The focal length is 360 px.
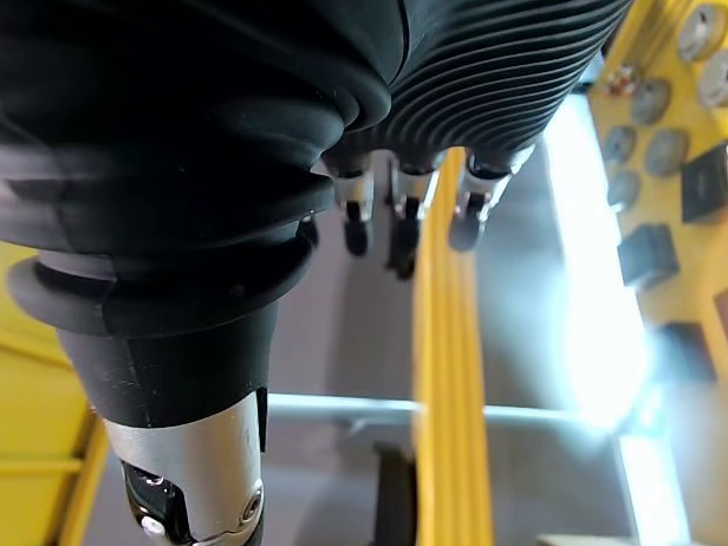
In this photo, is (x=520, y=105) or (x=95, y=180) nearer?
(x=95, y=180)

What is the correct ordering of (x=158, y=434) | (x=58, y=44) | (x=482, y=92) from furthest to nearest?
(x=482, y=92)
(x=158, y=434)
(x=58, y=44)

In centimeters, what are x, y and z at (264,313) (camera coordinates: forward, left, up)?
(7.2, 2.0, -0.8)

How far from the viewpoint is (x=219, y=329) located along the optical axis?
2.54 inches

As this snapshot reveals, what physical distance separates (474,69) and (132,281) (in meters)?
0.087

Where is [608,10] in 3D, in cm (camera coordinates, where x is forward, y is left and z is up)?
(8.1, -5.3, 5.7)

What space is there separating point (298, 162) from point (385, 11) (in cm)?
2.9

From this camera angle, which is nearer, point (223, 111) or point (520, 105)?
point (223, 111)

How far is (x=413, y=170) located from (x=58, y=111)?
0.378 ft

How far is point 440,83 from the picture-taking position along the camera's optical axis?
0.304 feet

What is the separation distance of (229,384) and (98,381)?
2.3 centimetres

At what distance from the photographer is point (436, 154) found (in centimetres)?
13.2

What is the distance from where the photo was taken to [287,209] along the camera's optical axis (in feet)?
0.214

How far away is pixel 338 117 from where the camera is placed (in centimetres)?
7.1

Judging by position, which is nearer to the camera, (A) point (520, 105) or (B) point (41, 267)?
(B) point (41, 267)

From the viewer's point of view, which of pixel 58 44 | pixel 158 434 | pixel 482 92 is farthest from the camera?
pixel 482 92

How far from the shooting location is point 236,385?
0.074 m

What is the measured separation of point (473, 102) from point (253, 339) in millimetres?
84

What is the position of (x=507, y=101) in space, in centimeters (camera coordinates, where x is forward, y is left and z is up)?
(10.0, -3.9, 4.6)

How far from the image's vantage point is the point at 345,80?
66mm

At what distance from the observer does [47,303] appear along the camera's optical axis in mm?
56

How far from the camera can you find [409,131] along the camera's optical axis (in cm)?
11.3
